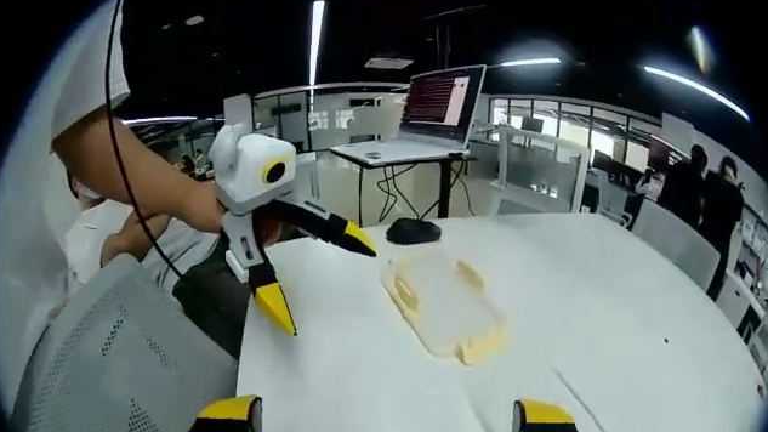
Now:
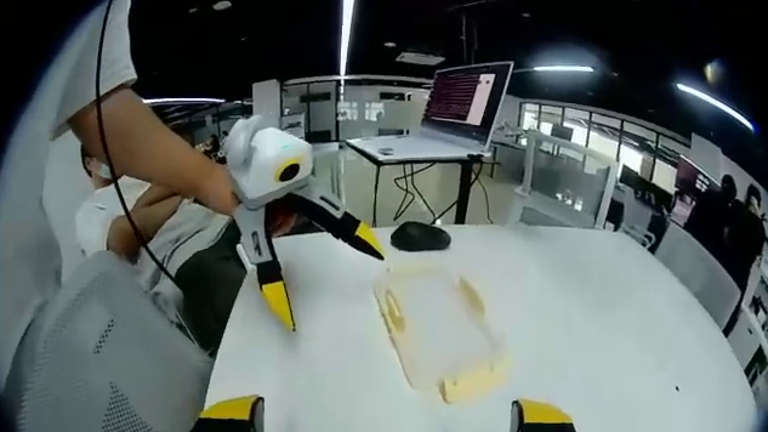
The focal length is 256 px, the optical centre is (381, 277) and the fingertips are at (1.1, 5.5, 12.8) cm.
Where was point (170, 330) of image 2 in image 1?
[195, 332]
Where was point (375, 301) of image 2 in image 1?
[383, 288]
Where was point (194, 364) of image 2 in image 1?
[221, 365]
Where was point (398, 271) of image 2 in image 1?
[400, 260]
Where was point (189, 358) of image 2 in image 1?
[215, 360]
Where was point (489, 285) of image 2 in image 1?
[485, 267]
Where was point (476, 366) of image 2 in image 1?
[485, 332]
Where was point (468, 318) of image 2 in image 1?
[471, 294]
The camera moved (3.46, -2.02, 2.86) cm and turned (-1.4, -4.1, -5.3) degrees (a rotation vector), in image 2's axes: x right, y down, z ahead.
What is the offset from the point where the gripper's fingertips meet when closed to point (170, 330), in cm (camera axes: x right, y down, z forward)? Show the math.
Match in image 1: (195, 332)
Lens distortion: too large to triangulate
Depth by eye ≈ 19.3 cm
Right of the camera ≈ -21.8 cm
Down from the camera ≈ 5.5 cm
Offset = (right, down, depth) − fingertips = (-21.8, 5.5, 19.3) − (1.1, 5.5, 12.8) = (-22.9, 0.0, 6.5) cm
If I closed now, would that point be between the fingertips? no
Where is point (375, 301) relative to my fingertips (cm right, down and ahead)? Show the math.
Match in image 1: (383, 288)
Lens distortion: small
Corrected for the turn = (383, 288) rotated by (1.4, 4.1, 5.3) degrees = (401, 283)
Disparity in x = 401 − 375 = 26 px
Pixels from centre = 401 − 381 = 20 px
Depth = (focal length × move right − pixels from centre × move ahead) ÷ disparity = (256 × 3.46 − 20 × 2.86) ÷ 26 = (885.76 − 57.2) ÷ 26 = 828.56 ÷ 26 = 31.9 cm
Right of the camera = (x − centre x) × depth ÷ focal length = (375 − 381) × 31.9 ÷ 256 = -0.7 cm
Down from the camera = (y − centre y) × depth ÷ focal length = (301 − 277) × 31.9 ÷ 256 = 3.0 cm
Offset = (right, down, depth) − fingertips = (-0.7, 3.0, 31.9) − (1.1, 5.5, 12.8) = (-1.8, -2.5, 19.1) cm
If I closed now, would that point be between the fingertips? no
